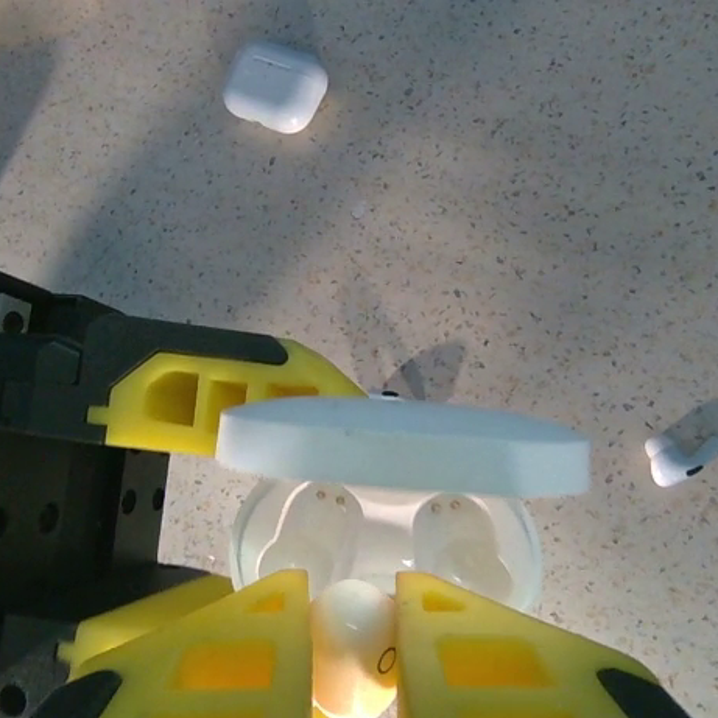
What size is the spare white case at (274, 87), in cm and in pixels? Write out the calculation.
Real size ≈ 4.5 cm
Edges: (261, 124), (290, 47)
Size in the image = sqrt((290 - 261)^2 + (124 - 47)^2) = 82 px
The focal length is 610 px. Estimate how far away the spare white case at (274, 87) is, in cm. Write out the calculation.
Depth = focal length * real size / size in the image = 610 * 4.5 / 82 = 33.5 cm
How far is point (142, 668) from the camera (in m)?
0.064
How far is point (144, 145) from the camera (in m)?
0.384
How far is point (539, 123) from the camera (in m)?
0.309
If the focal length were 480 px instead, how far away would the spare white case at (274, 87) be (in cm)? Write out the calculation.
Depth = focal length * real size / size in the image = 480 * 4.5 / 82 = 26.3 cm
